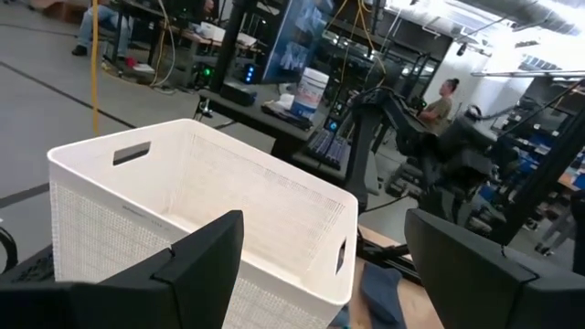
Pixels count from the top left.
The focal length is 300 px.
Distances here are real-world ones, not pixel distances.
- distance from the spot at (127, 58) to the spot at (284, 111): 4.263 m
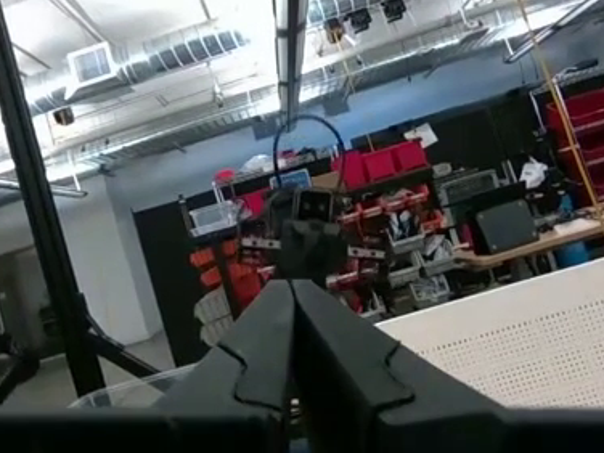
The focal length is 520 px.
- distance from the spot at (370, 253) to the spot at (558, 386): 0.298 m
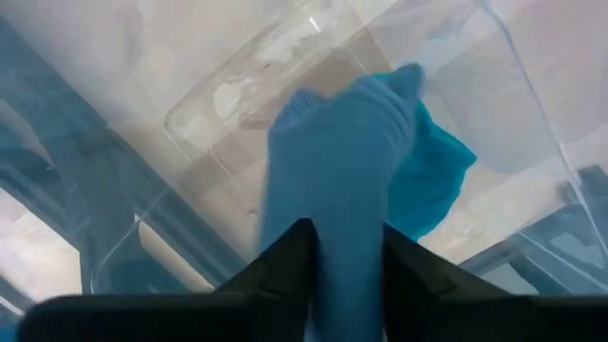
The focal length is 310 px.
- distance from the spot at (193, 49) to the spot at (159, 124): 0.057 m
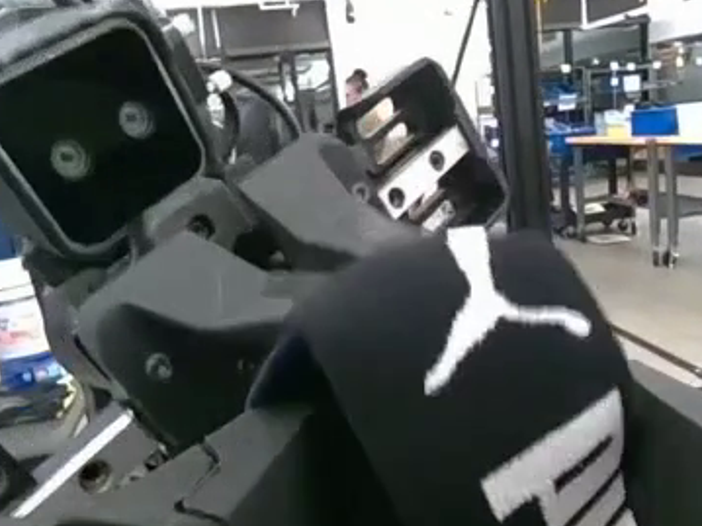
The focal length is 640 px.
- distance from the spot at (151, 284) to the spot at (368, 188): 0.069 m
